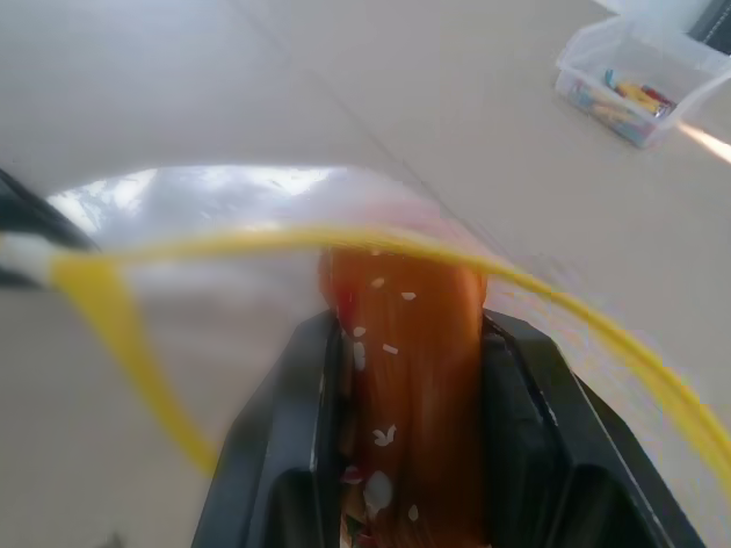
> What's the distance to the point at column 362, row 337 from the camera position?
76 millimetres
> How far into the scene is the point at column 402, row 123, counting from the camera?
339 millimetres
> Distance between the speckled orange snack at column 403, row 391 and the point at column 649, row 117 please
389 millimetres
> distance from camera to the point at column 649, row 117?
361 millimetres
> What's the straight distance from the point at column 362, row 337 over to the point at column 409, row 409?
14 millimetres
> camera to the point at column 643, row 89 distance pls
395 millimetres
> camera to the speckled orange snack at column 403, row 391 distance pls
72 millimetres
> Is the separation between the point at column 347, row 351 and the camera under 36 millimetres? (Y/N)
N
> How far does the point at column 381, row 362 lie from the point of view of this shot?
74 millimetres
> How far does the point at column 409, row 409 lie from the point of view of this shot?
72 millimetres
